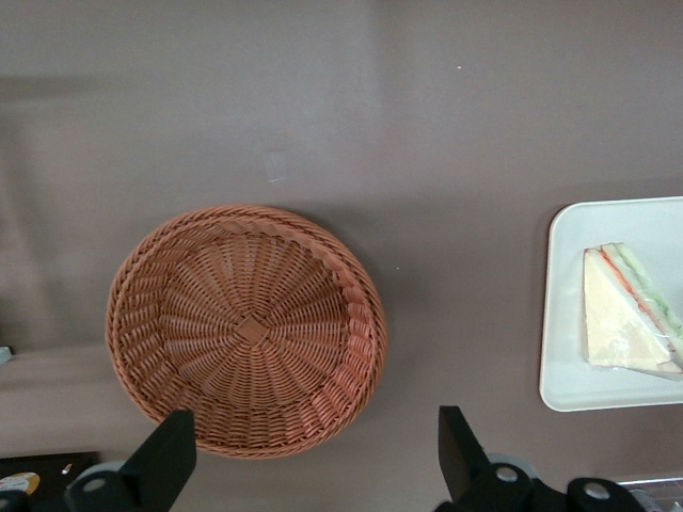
Calculate the distance from the sandwich located at [629, 326] to point [424, 85]. Give it in m. Number only. Answer: 0.336
Calculate the distance from point [419, 191] to point [573, 17]. Give it in m. Number only. Answer: 0.231
Calculate the distance from point [424, 229] to point [339, 150]. Give it in m. Number only. Answer: 0.129
Calculate the distance from point [422, 320] to point [226, 25]. Give it in m. Number only. Answer: 0.384
Quick one: depth of point [339, 150] (m)? Number only. Answer: 0.447
